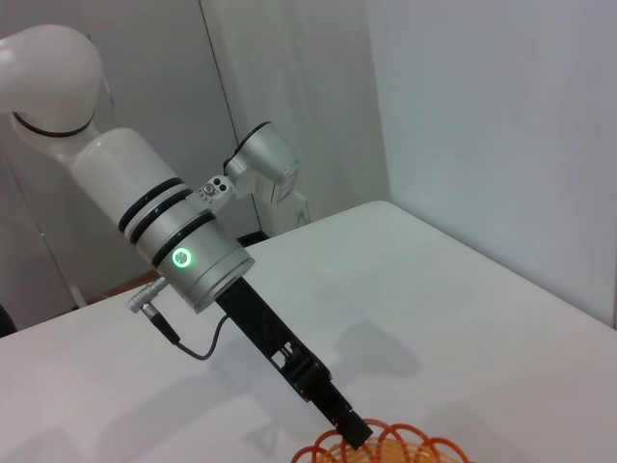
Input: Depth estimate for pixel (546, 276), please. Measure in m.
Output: It's roughly 0.634 m from the lens.
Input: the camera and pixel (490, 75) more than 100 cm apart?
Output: no
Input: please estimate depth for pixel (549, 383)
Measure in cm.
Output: Around 51.8 cm.
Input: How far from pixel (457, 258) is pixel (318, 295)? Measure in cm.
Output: About 18.0 cm, straight-line.
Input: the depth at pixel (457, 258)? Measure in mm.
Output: It's 727 mm away.
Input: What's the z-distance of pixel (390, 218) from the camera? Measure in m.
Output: Depth: 0.855 m.
